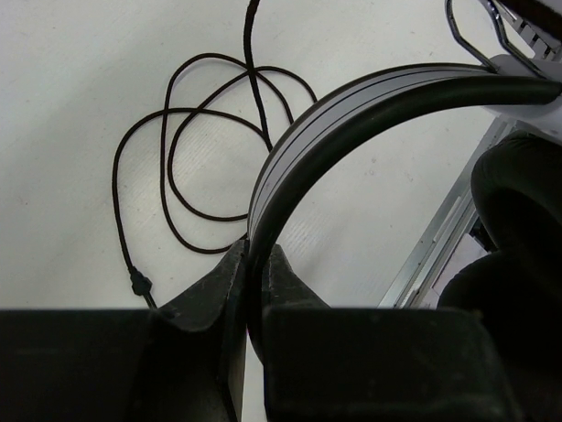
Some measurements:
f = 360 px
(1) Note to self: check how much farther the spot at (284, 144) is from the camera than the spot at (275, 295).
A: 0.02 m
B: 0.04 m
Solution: B
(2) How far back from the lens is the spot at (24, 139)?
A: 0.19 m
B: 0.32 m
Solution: B
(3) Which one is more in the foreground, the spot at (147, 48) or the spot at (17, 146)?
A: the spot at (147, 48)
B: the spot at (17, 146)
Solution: B
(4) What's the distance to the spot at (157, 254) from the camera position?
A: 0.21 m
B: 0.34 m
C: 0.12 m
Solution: B
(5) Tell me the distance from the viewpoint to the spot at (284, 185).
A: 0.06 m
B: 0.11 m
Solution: B
